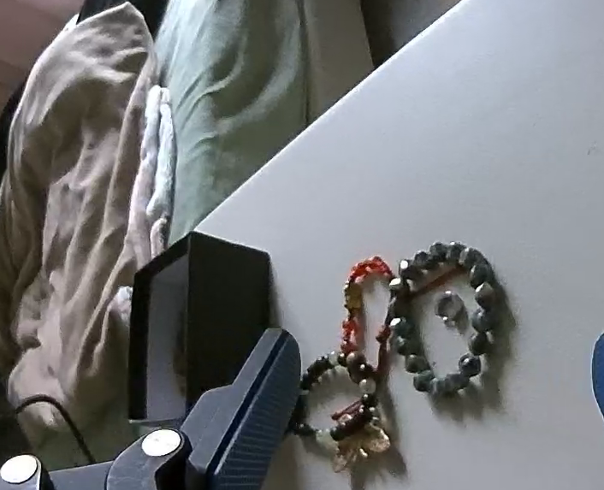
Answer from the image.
Query: In this picture, how far from the camera is the surface at [418, 368]? Tell me briefly.
Result: I'd estimate 22.6 cm.
Query: distance from camera to the surface at [322, 276]? Tell me briefly.
Result: 30.4 cm, roughly.
Query: Is the surface at [482, 421] at less than 40 cm from the camera?
Result: Yes
Query: Find the depth of the surface at [456, 187]. Tell me briefly.
Result: Somewhere near 23.6 cm.
